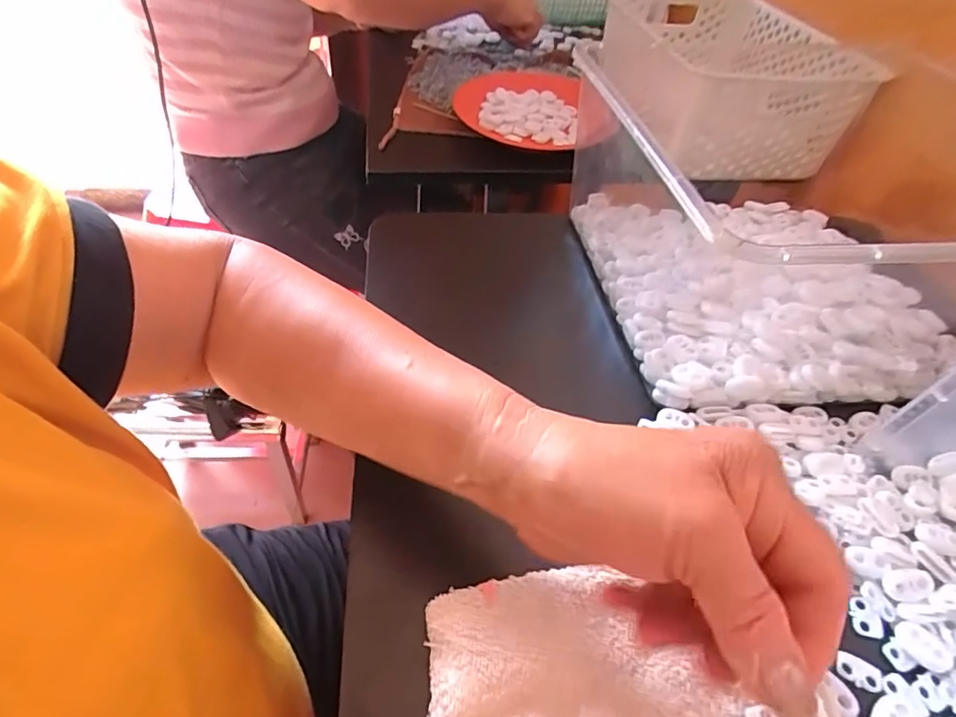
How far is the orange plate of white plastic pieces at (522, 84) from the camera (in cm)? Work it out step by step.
Edge pixels: (453, 94), (578, 108)
True size ≈ 15.1 cm
Apparent size = √((578 - 453)² + (108 - 94)²) = 126 px
Focal length ≈ 540 px
Distance = focal length · true size / apparent size = 540 · 15.1 / 126 = 64.7 cm
